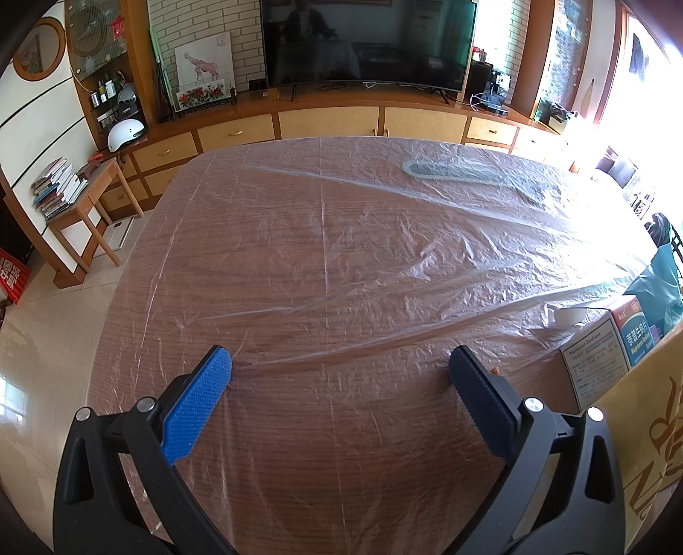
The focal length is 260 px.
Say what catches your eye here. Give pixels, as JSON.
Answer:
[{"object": "white-and-blue printed medicine box", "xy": [605, 349]}]

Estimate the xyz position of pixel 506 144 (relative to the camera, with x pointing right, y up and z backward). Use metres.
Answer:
(1.213, 0.975, -1.425)

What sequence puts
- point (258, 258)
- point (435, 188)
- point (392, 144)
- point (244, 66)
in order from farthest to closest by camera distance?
1. point (244, 66)
2. point (392, 144)
3. point (435, 188)
4. point (258, 258)

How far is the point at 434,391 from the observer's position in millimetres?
101

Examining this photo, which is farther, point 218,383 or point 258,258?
point 258,258

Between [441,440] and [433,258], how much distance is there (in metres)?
0.10

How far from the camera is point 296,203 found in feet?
0.56

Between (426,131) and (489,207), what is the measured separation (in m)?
1.48

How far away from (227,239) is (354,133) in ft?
4.64

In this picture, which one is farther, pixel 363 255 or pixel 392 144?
pixel 392 144

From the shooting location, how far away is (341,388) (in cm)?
10.3

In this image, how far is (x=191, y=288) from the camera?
0.13 meters

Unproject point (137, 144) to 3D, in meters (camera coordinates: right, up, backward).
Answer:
(-1.187, 0.799, -1.049)

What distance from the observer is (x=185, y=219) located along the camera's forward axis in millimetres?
164

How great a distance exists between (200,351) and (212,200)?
117 mm

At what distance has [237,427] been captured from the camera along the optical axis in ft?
0.30

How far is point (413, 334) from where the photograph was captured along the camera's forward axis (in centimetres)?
11.7

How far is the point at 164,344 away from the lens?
0.11 meters
